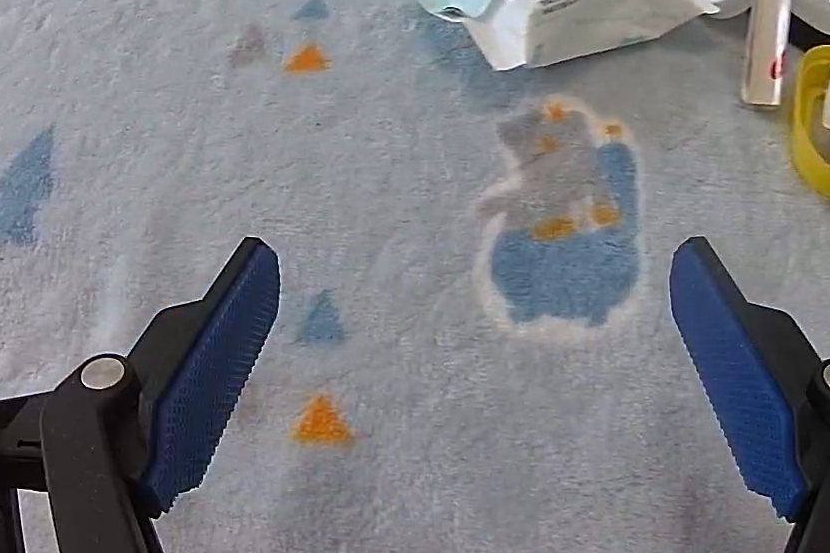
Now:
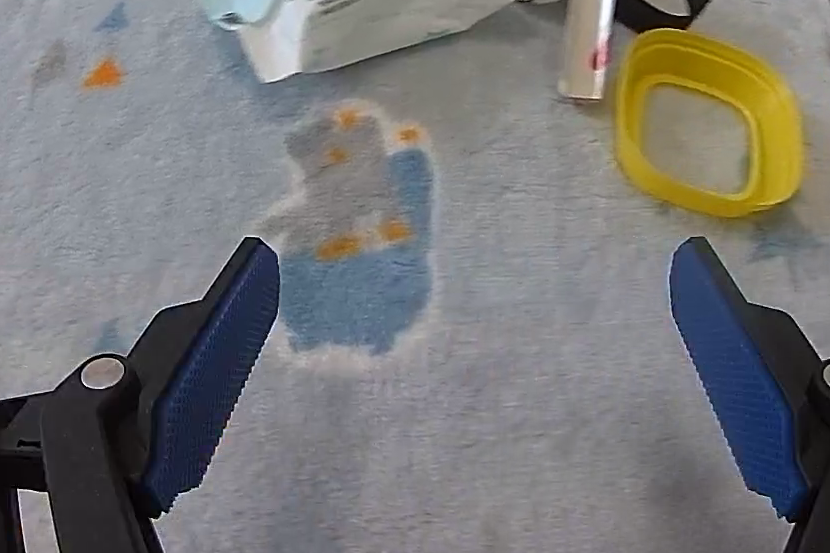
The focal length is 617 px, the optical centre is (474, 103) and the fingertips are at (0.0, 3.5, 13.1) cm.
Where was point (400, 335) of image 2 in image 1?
[613, 309]
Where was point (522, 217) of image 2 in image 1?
[715, 207]
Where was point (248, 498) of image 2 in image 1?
[464, 462]
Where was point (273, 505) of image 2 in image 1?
[488, 469]
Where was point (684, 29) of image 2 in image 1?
out of view
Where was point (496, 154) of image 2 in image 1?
[689, 150]
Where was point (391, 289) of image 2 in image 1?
[604, 267]
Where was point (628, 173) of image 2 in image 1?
[802, 173]
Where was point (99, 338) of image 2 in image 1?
[312, 308]
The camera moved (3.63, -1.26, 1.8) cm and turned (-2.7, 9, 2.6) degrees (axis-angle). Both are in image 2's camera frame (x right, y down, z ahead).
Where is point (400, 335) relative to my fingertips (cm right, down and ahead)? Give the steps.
Match in image 1: (613, 309)
Lens distortion: too large to triangulate
Depth by eye ≈ 16.0 cm
Right of the camera ≈ -2.0 cm
Down from the camera ≈ 6.3 cm
Offset = (right, down, depth) - fingertips = (-2.0, 6.3, 16.0) - (0.0, 3.5, 13.1) = (-2.0, 2.8, 2.9) cm
Would closing now pinch that exact spot? no
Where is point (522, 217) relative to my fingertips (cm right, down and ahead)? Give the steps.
Match in image 1: (715, 207)
Lens distortion: too large to triangulate
Depth by eye ≈ 18.8 cm
Right of the camera = (x - centre x) * depth / focal length = (522 - 474) * 18.8 / 617 = 1.5 cm
Down from the camera = (y - centre y) * depth / focal length = (217 - 103) * 18.8 / 617 = 3.5 cm
Offset = (right, down, depth) - fingertips = (1.5, 3.5, 18.8) - (0.0, 3.5, 13.1) = (1.5, 0.0, 5.7) cm
Would closing now pinch that exact spot? no
